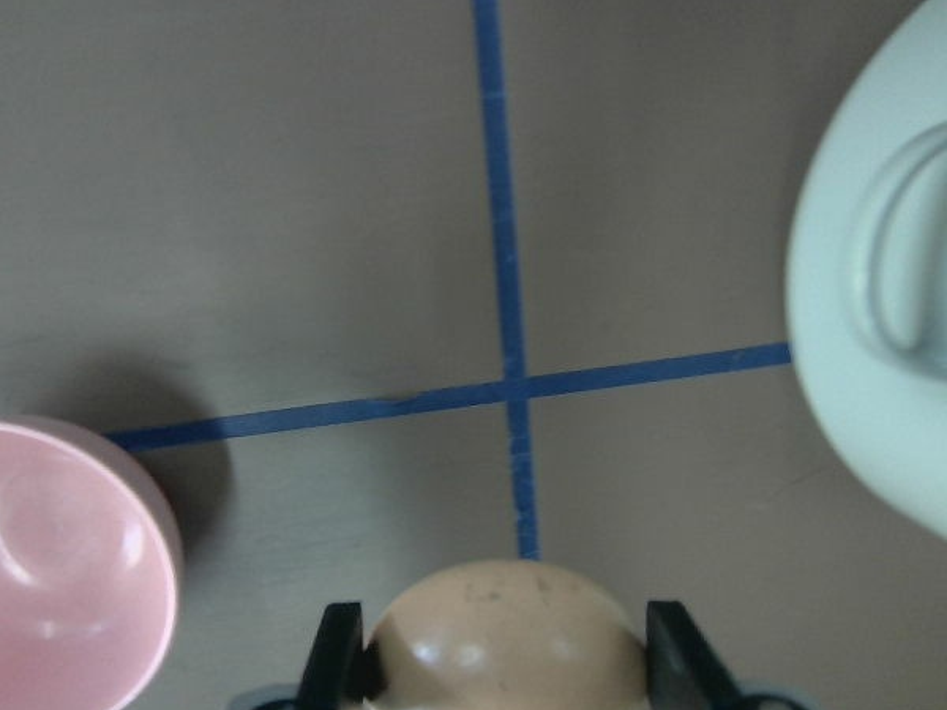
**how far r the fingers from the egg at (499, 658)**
roughly 0.7 inches

